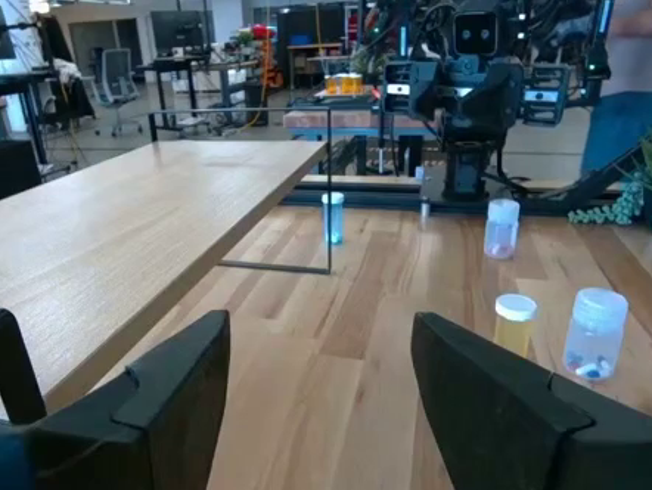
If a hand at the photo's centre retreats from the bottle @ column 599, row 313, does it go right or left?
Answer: left
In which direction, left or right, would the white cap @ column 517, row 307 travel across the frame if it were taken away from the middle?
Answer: right
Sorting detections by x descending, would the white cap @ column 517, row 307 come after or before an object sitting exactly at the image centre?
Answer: before
